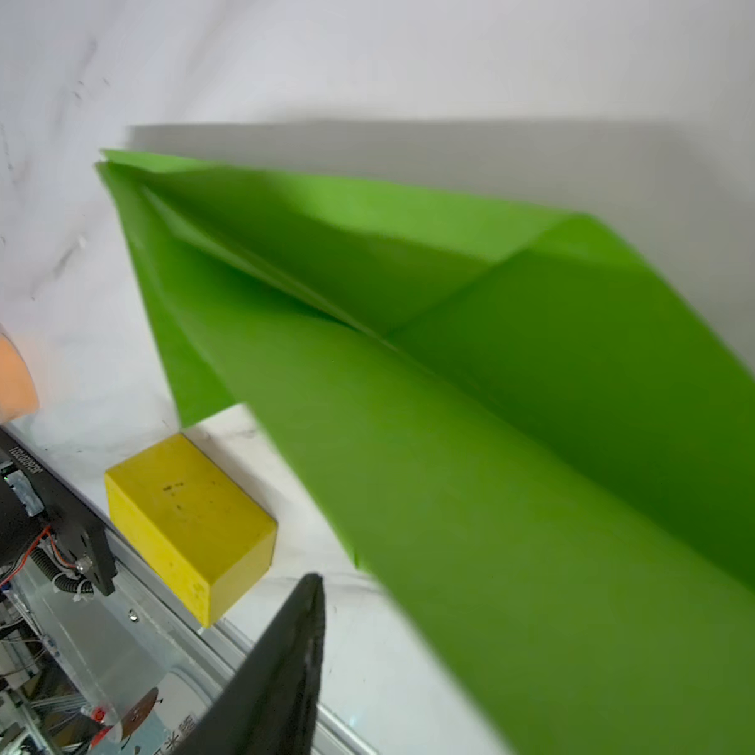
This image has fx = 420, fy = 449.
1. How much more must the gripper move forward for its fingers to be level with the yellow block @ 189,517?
4.9cm.
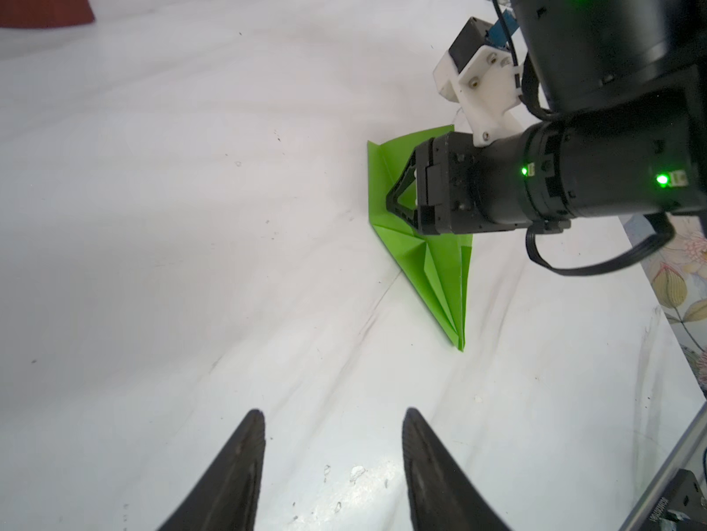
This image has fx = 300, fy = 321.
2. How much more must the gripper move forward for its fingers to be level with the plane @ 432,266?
19.3cm.
